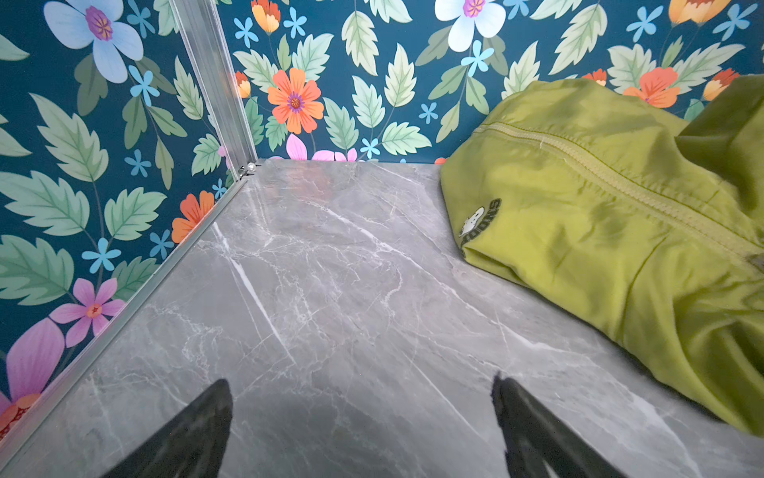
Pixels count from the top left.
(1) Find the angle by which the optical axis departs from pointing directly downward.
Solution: 50 degrees
